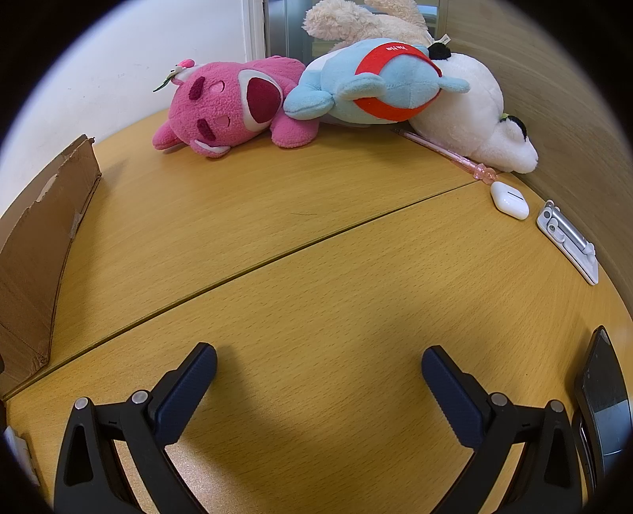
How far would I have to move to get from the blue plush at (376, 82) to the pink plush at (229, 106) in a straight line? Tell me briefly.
About 14.7 cm, straight-line.

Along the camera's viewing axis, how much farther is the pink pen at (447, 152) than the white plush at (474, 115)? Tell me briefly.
Roughly 5.0 cm farther from the camera.

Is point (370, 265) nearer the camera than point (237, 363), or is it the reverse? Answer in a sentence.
Pretty sure it's point (237, 363).

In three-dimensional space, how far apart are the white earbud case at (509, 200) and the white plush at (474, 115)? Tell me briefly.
Looks like 11.4 cm.

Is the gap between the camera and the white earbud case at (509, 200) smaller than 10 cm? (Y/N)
N

